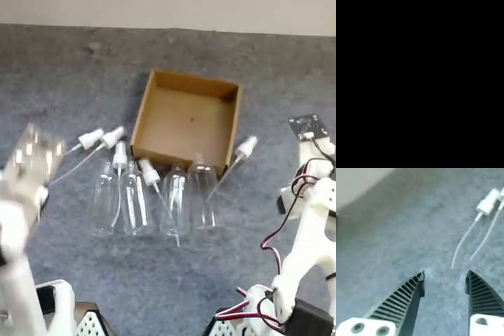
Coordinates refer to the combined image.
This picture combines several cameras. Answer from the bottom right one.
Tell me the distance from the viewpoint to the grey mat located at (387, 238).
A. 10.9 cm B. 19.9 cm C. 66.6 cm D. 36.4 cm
D. 36.4 cm
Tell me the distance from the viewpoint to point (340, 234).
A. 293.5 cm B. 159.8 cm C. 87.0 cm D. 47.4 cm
D. 47.4 cm
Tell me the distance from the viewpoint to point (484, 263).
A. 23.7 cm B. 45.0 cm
A. 23.7 cm
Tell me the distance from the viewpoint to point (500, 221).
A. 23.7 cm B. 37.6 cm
A. 23.7 cm
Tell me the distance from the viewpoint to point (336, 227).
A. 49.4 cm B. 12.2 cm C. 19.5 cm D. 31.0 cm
A. 49.4 cm
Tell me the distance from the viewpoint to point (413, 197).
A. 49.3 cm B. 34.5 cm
B. 34.5 cm
